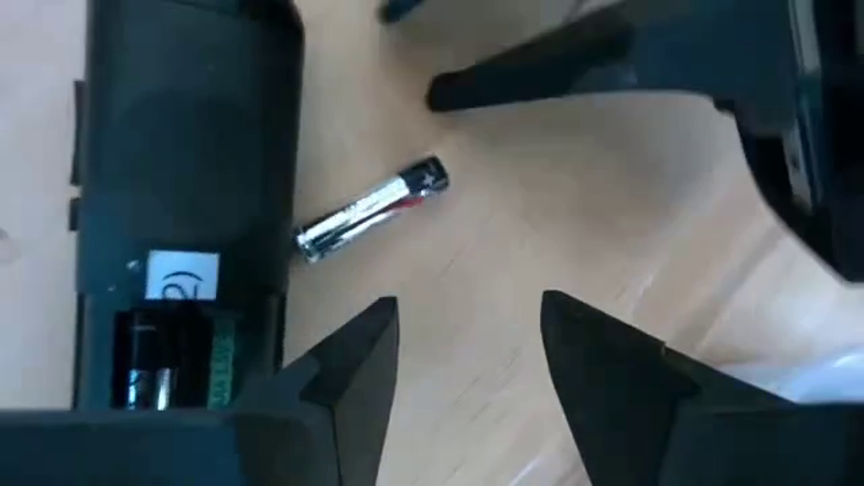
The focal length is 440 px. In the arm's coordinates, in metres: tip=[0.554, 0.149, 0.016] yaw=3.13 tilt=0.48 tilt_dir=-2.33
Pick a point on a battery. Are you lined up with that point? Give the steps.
Battery: pixel (371, 208)
Spot straight below the gripper: (444, 306)
Offset right in the image ~ -0.022 m
Offset up in the image ~ 0.028 m
Image right, in the arm's axes = (cos(yaw), sin(yaw)) = (cos(3.13), sin(3.13)) = (-1.000, 0.012)
Image up, in the arm's axes = (-sin(yaw), cos(yaw)) = (-0.012, -1.000)
Move = offset right * image right + offset up * image up = -0.022 * (-1.000, 0.012) + 0.028 * (-0.012, -1.000) = (0.022, -0.028) m
Target = tip + move = (0.554, 0.149) + (0.022, -0.028) = (0.576, 0.121) m
Distance to move = sqrt(0.022**2 + (-0.028)**2) = 0.036 m
Lined up (within 0.02 m)? 0.036 >= 0.02, so no
